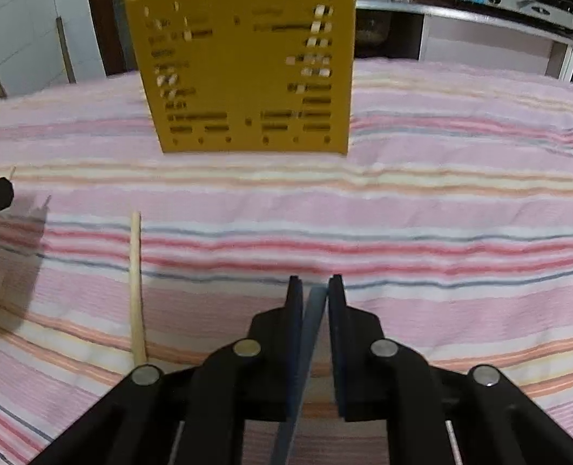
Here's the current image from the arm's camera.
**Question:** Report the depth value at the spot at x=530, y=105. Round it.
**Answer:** 27 centimeters.

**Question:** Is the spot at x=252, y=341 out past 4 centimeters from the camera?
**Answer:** Yes.

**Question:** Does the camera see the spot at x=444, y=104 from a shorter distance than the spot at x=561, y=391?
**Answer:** No.

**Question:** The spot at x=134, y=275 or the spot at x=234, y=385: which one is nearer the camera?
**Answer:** The spot at x=234, y=385.

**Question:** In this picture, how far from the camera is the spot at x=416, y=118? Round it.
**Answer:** 26 centimeters.

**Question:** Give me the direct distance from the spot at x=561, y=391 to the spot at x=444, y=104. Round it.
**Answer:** 26 centimeters.

